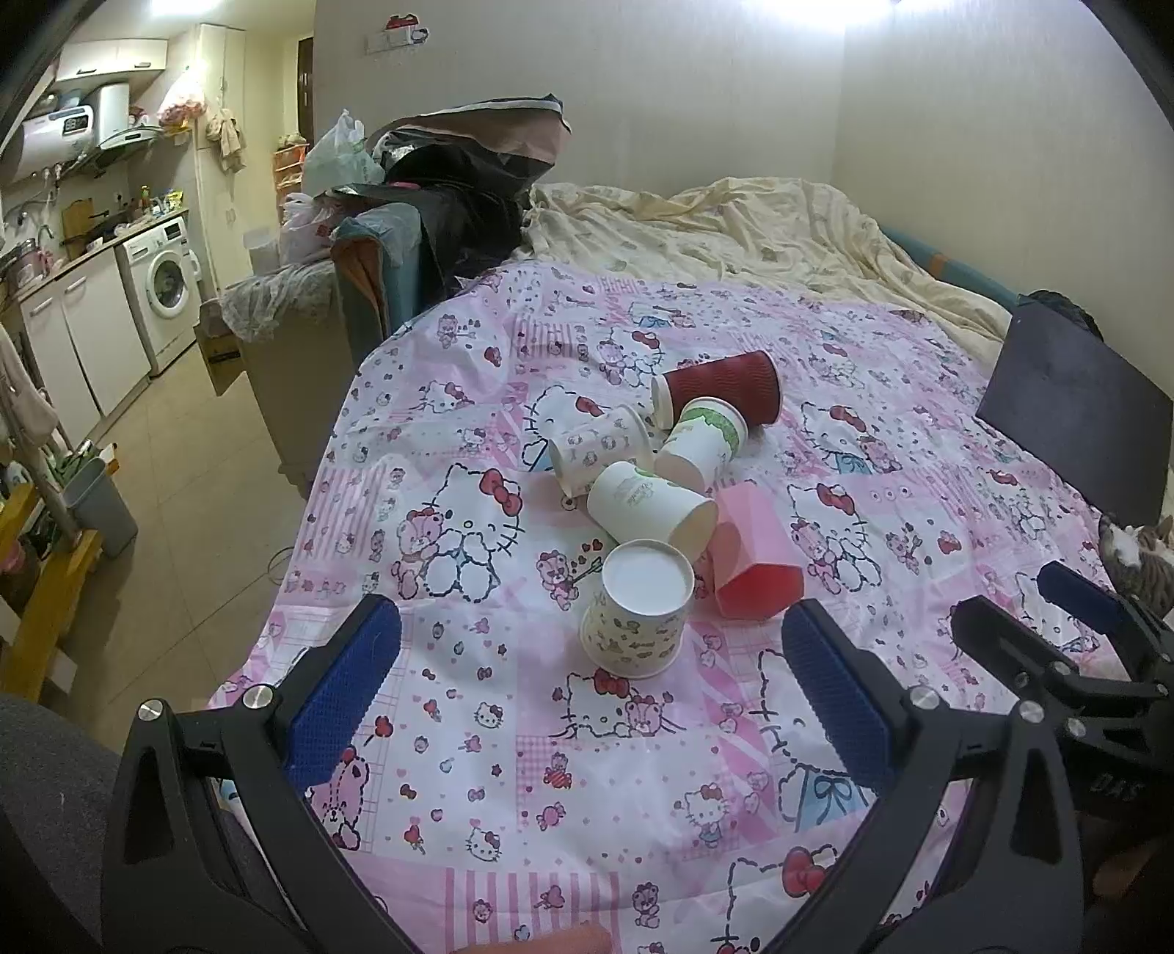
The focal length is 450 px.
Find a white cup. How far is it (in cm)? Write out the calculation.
Position in the image: (650, 507)
Endpoints: (590, 488), (709, 540)
Apparent size = √((709 − 590)² + (540 − 488)²) = 130 px
Real size ≈ 9.6 cm
Distance from the camera = focal length × real size ÷ apparent size = 450 × 9.6 ÷ 130 = 33.2 cm
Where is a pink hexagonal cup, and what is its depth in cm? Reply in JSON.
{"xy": [753, 562], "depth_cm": 27.7}
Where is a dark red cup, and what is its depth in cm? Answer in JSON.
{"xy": [723, 386], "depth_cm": 44.2}
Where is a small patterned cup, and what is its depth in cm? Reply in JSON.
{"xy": [599, 448], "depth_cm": 35.7}
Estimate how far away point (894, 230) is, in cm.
115.5
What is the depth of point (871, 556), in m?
0.357
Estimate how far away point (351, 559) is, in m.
0.319
